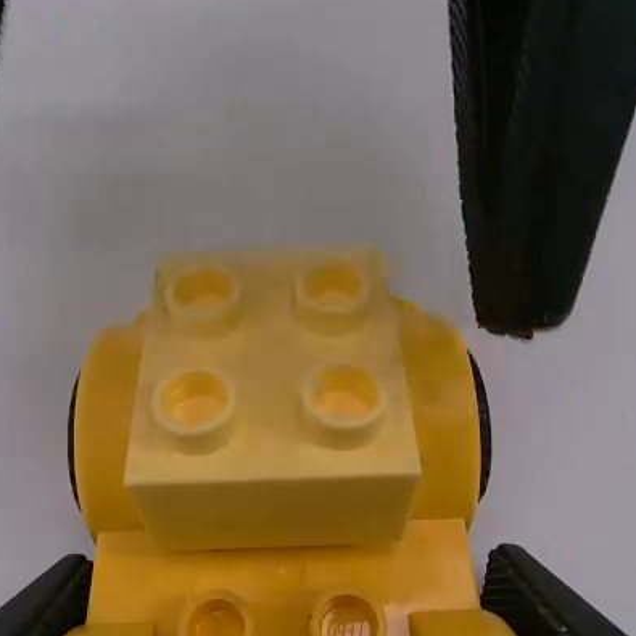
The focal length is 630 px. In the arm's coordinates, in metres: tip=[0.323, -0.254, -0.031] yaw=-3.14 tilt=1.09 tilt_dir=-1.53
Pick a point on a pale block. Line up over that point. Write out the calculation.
Pale block: pixel (274, 507)
Spot straight below the gripper: (290, 588)
Offset right in the picture ~ 0.000 m
Offset up in the picture ~ 0.000 m
Picture right, in the arm's axes = (cos(yaw), sin(yaw)) = (cos(-3.14), sin(-3.14)) = (-1.000, -0.002)
Picture up, in the arm's axes = (-sin(yaw), cos(yaw)) = (0.002, -1.000)
Move = offset right * picture right + offset up * picture up = 0.000 * (-1.000, -0.002) + 0.000 * (0.002, -1.000) = (0.000, 0.000) m
New position = tip + move = (0.323, -0.254) + (0.000, 0.000) = (0.323, -0.254) m
Length of the move = sqrt(0.000**2 + 0.000**2) = 0.000 m
Lined up already (within 0.02 m)? 0.000 < 0.02, so yes
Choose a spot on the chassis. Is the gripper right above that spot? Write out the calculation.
Chassis: pixel (274, 574)
Spot straight below the gripper: (290, 588)
Offset right in the picture ~ -0.001 m
Offset up in the picture ~ -0.004 m
Picture right, in the arm's axes = (cos(yaw), sin(yaw)) = (cos(-3.14), sin(-3.14)) = (-1.000, -0.002)
Picture up, in the arm's axes = (-sin(yaw), cos(yaw)) = (0.002, -1.000)
Move = offset right * picture right + offset up * picture up = -0.001 * (-1.000, -0.002) + (-0.004) * (0.002, -1.000) = (0.001, 0.004) m
New position = tip + move = (0.323, -0.254) + (0.001, 0.004) = (0.324, -0.250) m
Length of the move = sqrt(0.001**2 + 0.004**2) = 0.004 m
Lined up (within 0.02 m)? 0.004 < 0.02, so yes
